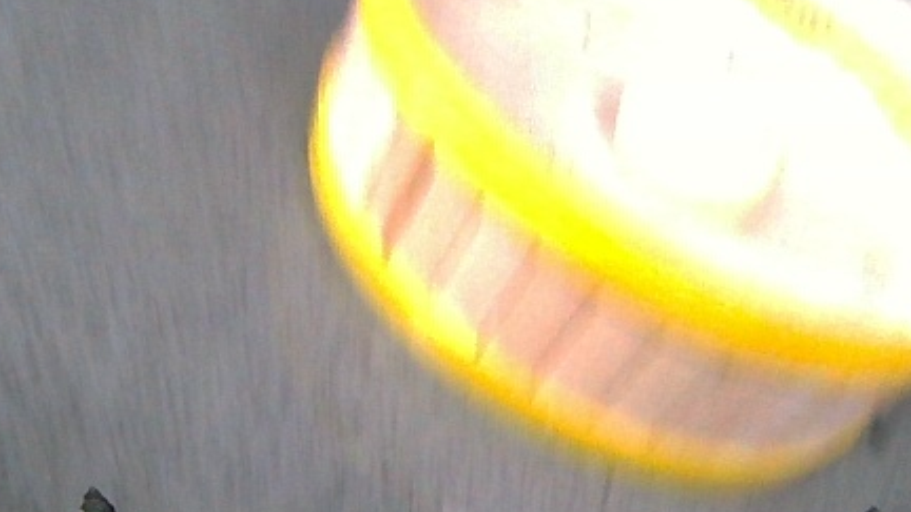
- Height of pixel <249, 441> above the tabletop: 0.000 meters.
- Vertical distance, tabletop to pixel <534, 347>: 0.036 meters.
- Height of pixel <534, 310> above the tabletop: 0.048 meters.
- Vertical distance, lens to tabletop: 0.193 meters.
